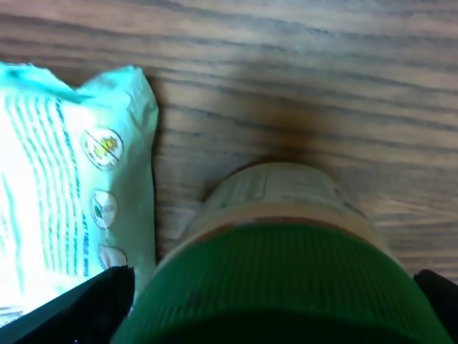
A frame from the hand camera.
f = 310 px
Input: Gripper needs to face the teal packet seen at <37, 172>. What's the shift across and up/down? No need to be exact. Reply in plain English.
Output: 7 centimetres to the left and 3 centimetres up to line up with the teal packet seen at <37, 172>.
